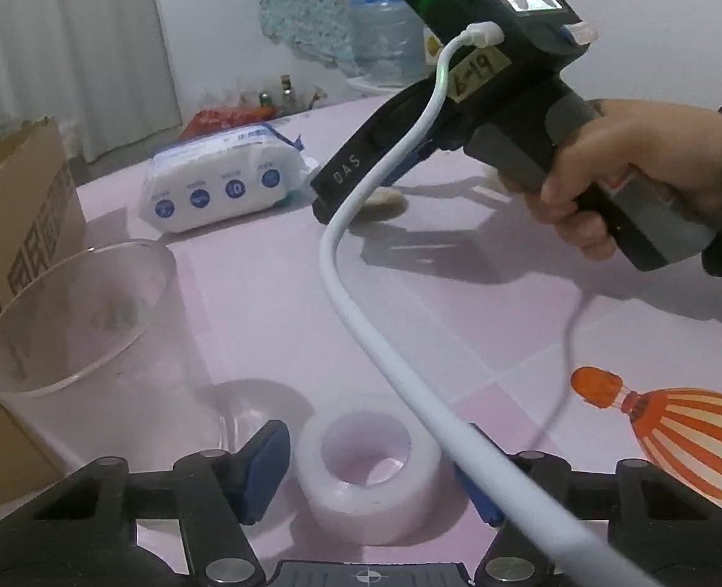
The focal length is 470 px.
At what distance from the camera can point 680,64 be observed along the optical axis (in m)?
0.61

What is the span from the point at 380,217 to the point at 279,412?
161 mm

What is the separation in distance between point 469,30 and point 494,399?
0.14 m

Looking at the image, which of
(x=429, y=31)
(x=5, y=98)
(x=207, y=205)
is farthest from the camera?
(x=5, y=98)

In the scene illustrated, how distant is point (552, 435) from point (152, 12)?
9.292 ft

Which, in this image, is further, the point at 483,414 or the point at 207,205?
the point at 207,205

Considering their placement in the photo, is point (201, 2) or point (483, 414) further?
point (201, 2)

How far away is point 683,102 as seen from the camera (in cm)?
63.5

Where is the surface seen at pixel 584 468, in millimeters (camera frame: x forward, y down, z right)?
(144, 60, 78)

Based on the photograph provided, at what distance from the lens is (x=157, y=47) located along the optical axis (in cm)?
224.5

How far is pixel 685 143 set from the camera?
0.476 feet

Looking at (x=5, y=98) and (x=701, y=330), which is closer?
(x=701, y=330)

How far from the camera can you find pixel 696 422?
14.9cm

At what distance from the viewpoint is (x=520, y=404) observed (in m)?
0.17

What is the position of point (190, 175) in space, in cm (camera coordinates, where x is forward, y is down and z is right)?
(29.6, -7.9, -11.3)

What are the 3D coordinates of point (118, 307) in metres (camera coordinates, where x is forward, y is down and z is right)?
(0.165, 0.004, -0.093)

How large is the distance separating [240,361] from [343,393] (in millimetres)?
54

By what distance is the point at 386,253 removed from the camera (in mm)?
269

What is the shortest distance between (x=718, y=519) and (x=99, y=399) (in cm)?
14.2

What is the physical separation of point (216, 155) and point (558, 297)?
0.23 meters

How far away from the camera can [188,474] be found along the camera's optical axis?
0.291 ft

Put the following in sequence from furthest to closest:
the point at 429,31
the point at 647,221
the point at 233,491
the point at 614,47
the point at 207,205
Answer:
the point at 429,31 > the point at 614,47 > the point at 207,205 > the point at 647,221 > the point at 233,491

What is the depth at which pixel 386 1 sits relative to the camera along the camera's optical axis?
98.8cm
